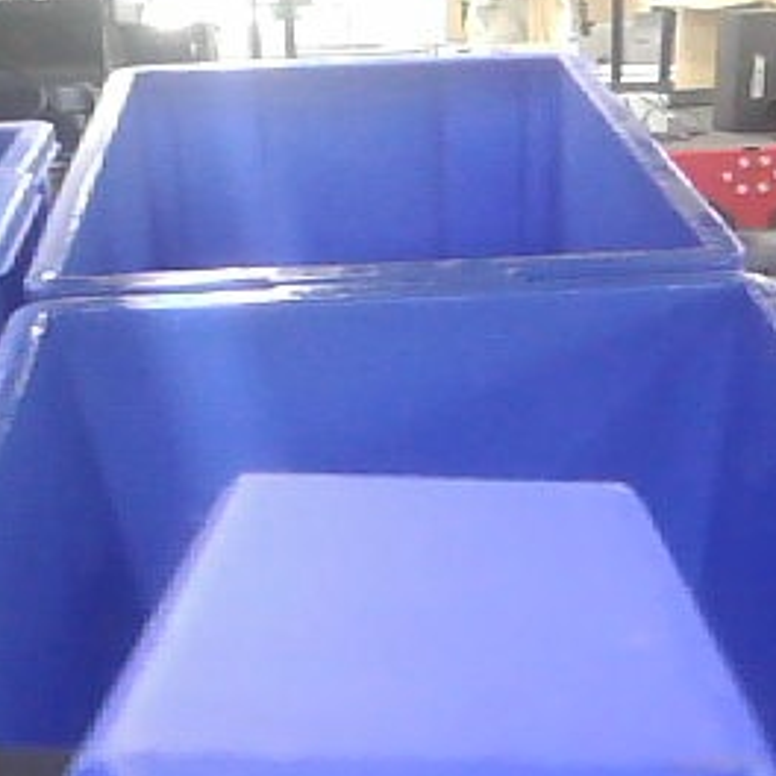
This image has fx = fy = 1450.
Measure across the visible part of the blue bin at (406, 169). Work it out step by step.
Real span ≈ 33.4 cm
Opposite edges: (67, 184), (666, 158)
Span in pixels = √((666 − 67)² + (184 − 158)²) = 600 px
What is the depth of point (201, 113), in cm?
104.1
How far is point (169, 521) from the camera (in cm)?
68.6
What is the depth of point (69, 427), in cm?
63.3
